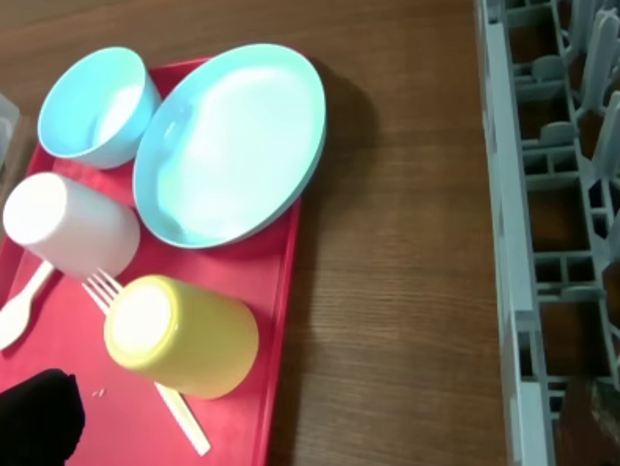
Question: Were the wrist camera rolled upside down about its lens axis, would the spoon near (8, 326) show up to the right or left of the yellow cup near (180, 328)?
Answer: Right

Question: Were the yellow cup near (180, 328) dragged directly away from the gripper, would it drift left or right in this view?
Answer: Left

